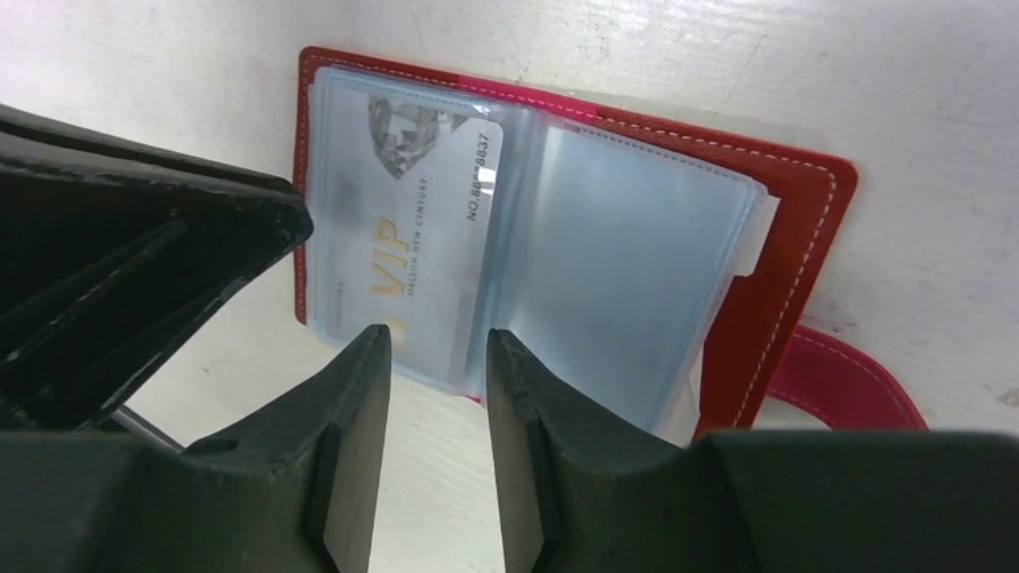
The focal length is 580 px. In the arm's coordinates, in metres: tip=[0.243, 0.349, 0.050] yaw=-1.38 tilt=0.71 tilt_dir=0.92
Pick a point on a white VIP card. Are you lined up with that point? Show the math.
White VIP card: pixel (408, 148)
Spot straight below the gripper: (488, 297)
Gap right in the picture ~ -0.026 m
Gap up in the picture ~ 0.042 m
Picture right, in the arm's axes = (cos(yaw), sin(yaw)) = (cos(-1.38), sin(-1.38)) = (0.190, -0.982)
Picture up, in the arm's axes = (-sin(yaw), cos(yaw)) = (0.982, 0.190)
Move = gap right * picture right + gap up * picture up = -0.026 * (0.190, -0.982) + 0.042 * (0.982, 0.190) = (0.036, 0.034) m
New position = tip + move = (0.243, 0.349) + (0.036, 0.034) = (0.279, 0.383) m
Distance to move = sqrt(0.036**2 + 0.034**2) = 0.050 m
Lined up (within 0.02 m)? 0.050 >= 0.02, so no
